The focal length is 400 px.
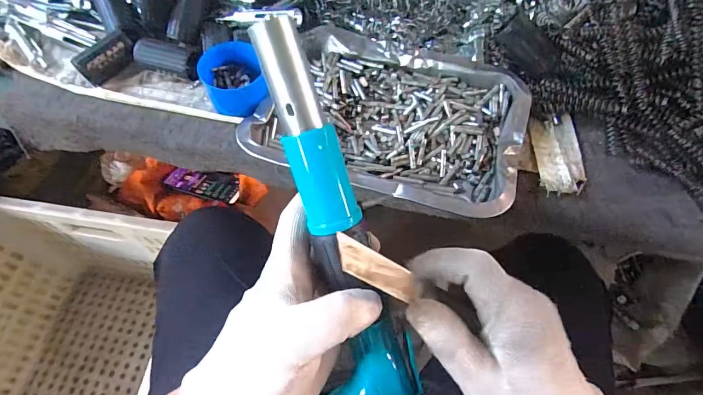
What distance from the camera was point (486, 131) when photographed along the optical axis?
0.39 meters

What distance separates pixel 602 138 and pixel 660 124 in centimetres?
4.8

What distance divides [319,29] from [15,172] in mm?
860

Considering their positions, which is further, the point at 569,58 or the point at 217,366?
the point at 569,58

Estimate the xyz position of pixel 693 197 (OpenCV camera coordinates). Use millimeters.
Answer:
(300, 0, 352)

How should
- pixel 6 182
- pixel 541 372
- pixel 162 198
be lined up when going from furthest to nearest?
pixel 6 182, pixel 162 198, pixel 541 372

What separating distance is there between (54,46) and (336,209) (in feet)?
1.56

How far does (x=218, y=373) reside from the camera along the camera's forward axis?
21.1cm

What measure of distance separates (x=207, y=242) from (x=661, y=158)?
1.640ft

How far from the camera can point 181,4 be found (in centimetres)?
44.5

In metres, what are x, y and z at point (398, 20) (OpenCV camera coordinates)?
(0.054, -0.202, 0.458)

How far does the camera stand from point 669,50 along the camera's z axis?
1.207 feet

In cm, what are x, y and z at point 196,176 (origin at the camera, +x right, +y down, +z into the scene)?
(-33.2, -4.4, 86.7)

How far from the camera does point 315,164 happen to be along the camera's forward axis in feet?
0.73

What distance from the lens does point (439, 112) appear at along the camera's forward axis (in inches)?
15.80

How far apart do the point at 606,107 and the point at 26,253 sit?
106.2 centimetres

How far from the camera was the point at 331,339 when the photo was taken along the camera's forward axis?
0.20 meters

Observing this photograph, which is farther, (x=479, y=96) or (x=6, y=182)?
(x=6, y=182)

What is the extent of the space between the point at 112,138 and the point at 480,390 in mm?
431

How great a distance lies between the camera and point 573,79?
40.7cm

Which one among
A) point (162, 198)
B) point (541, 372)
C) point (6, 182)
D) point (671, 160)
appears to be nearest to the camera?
point (541, 372)

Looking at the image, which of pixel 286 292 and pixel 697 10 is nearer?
pixel 286 292

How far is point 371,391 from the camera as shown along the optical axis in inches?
10.01
